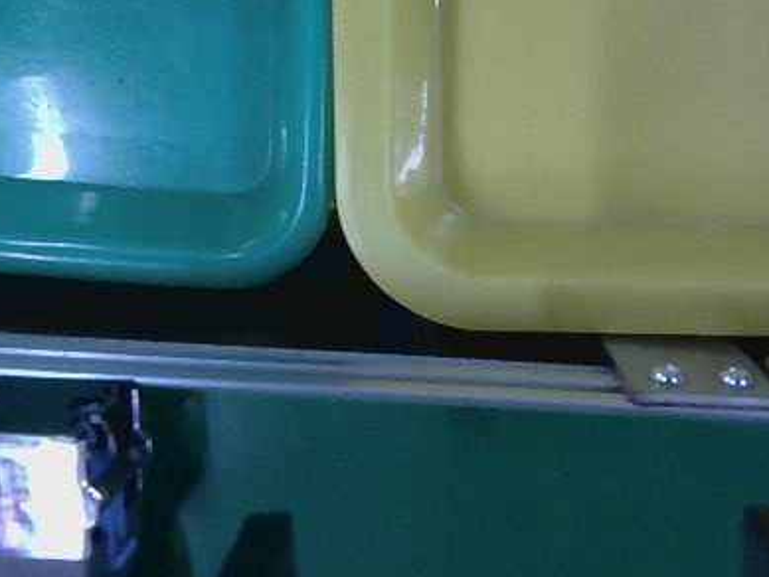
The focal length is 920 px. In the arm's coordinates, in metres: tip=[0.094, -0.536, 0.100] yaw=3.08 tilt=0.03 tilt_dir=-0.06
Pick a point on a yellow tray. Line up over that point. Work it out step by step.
Yellow tray: pixel (704, 62)
Going straight down, the gripper lands at: (508, 467)
Offset right in the picture ≈ 0.056 m
Offset up in the picture ≈ 0.088 m
Picture right, in the arm's axes = (cos(yaw), sin(yaw)) = (cos(3.08), sin(3.08)) = (-0.998, 0.062)
Picture up, in the arm's axes = (-sin(yaw), cos(yaw)) = (-0.062, -0.998)
Move = offset right * picture right + offset up * picture up = 0.056 * (-0.998, 0.062) + 0.088 * (-0.062, -0.998) = (-0.061, -0.084) m
Goal = tip + move = (0.094, -0.536) + (-0.061, -0.084) = (0.033, -0.620) m
Distance to move = sqrt((-0.061)^2 + (-0.084)^2) = 0.104 m
Already lined up (within 0.02 m)? 0.104 >= 0.02, so no
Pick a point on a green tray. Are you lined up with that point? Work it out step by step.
Green tray: pixel (54, 95)
Going straight down, the gripper lands at: (508, 467)
Offset right in the picture ≈ -0.120 m
Offset up in the picture ≈ 0.084 m
Picture right, in the arm's axes = (cos(yaw), sin(yaw)) = (cos(3.08), sin(3.08)) = (-0.998, 0.062)
Picture up, in the arm's axes = (-sin(yaw), cos(yaw)) = (-0.062, -0.998)
Move = offset right * picture right + offset up * picture up = -0.120 * (-0.998, 0.062) + 0.084 * (-0.062, -0.998) = (0.115, -0.091) m
Goal = tip + move = (0.094, -0.536) + (0.115, -0.091) = (0.209, -0.627) m
Distance to move = sqrt(0.115^2 + (-0.091)^2) = 0.147 m
Lined up (within 0.02 m)? 0.147 >= 0.02, so no
